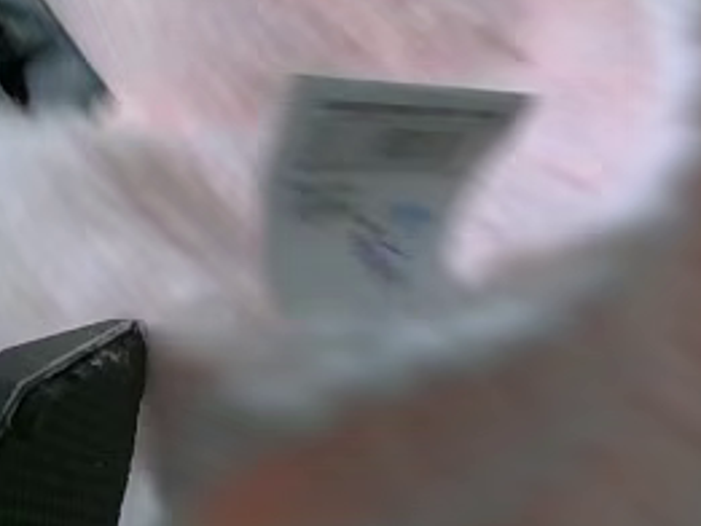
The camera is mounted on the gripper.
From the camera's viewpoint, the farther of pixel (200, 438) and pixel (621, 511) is pixel (621, 511).
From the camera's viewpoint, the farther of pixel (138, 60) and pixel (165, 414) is pixel (138, 60).
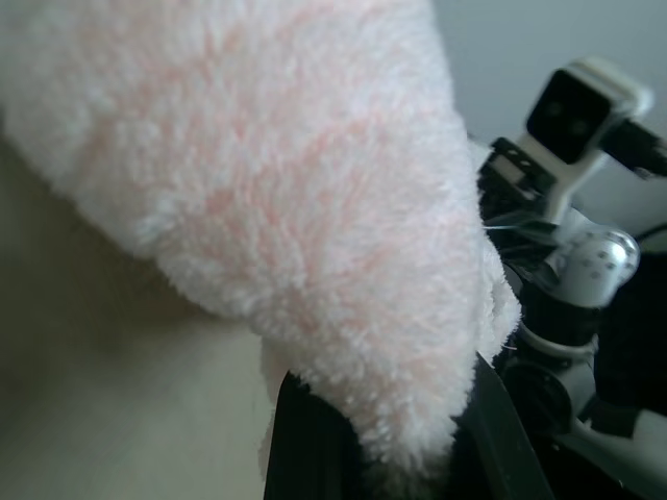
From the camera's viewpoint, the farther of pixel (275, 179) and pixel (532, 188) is pixel (532, 188).
